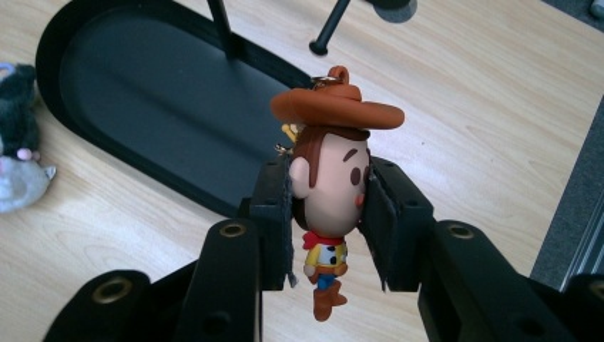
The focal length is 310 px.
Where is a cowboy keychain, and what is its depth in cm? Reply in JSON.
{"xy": [325, 117], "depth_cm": 8.6}
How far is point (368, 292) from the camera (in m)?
0.300
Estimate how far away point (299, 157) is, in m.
0.095
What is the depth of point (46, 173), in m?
0.287
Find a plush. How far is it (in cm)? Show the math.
Position in the image: (26, 177)
Opposite edges: (27, 66), (27, 204)
Span in the image = 204 - 66 = 138 px
Physical span ≈ 12.5 cm
Distance from the camera = focal length · physical span / span in the image = 310 · 12.5 / 138 = 28.1 cm
